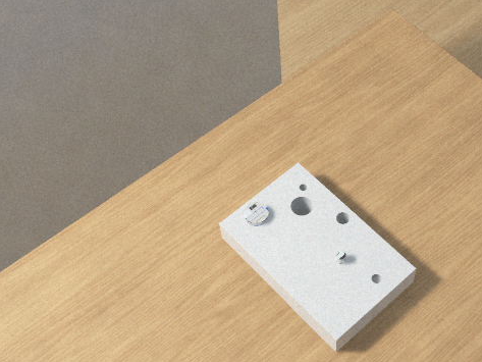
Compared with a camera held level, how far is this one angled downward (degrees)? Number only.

57

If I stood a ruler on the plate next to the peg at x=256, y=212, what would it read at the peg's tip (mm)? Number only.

8

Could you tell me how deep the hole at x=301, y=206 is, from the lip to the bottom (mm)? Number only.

33

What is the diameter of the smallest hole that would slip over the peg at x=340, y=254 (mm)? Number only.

11

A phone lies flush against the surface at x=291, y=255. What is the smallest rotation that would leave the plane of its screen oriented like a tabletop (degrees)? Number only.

0

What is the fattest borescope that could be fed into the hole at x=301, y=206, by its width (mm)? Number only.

26

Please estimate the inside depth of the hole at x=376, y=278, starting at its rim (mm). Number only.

9

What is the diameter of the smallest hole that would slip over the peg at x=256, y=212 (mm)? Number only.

28

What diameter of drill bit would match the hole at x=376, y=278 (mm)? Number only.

11

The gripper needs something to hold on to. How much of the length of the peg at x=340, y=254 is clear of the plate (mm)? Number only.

12

